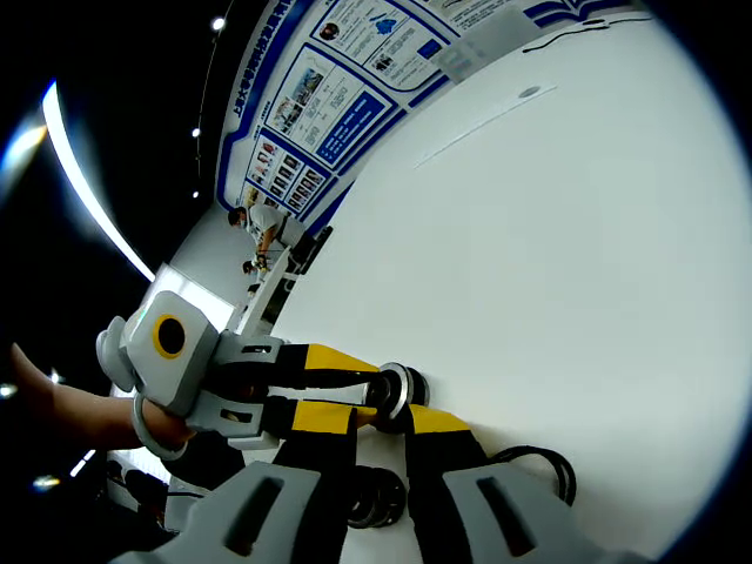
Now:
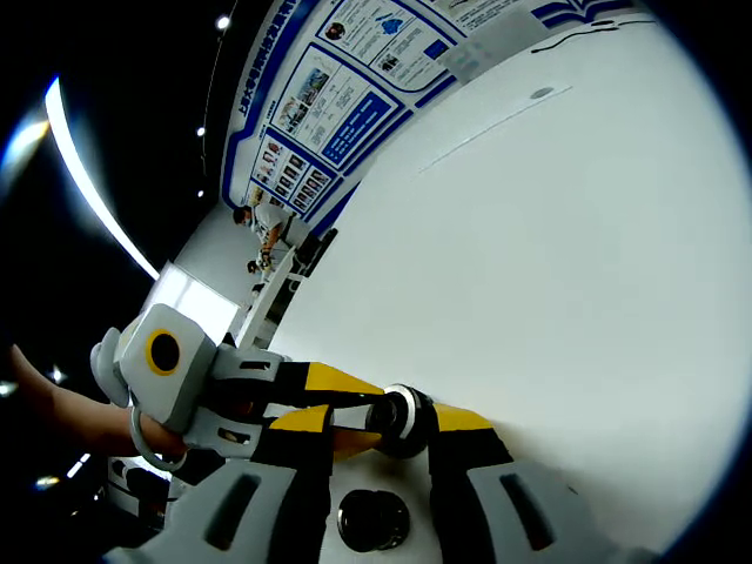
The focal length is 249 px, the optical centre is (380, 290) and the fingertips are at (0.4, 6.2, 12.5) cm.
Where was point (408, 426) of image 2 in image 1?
[399, 404]
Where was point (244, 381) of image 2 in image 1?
[247, 364]
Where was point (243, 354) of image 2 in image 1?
[245, 339]
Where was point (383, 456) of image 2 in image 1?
[379, 432]
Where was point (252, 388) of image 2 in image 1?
[253, 371]
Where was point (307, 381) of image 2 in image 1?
[306, 361]
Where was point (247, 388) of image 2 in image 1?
[249, 371]
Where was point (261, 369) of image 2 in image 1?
[262, 352]
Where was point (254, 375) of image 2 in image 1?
[256, 358]
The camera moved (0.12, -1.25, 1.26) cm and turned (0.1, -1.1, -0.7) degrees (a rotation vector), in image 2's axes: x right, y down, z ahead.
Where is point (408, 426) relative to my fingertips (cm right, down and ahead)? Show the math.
Match in image 1: (399, 404)
Lens distortion: too large to triangulate
Depth by eye ≈ 11.2 cm
Right of the camera ≈ 1.4 cm
Down from the camera ≈ 6.9 cm
From the fingertips = (right, down, depth) - fingertips = (1.4, 6.9, 11.2) - (0.4, 6.2, 12.5) = (1.0, 0.7, -1.3) cm
If I closed now, would that point be between the fingertips? yes
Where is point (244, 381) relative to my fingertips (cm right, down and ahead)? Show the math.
Match in image 1: (247, 364)
Lens distortion: too large to triangulate
Depth by eye ≈ 13.9 cm
Right of the camera ≈ -9.0 cm
Down from the camera ≈ 6.0 cm
From the fingertips = (right, down, depth) - fingertips = (-9.0, 6.0, 13.9) - (0.4, 6.2, 12.5) = (-9.4, -0.2, 1.4) cm
If I closed now, would that point be between the fingertips? no
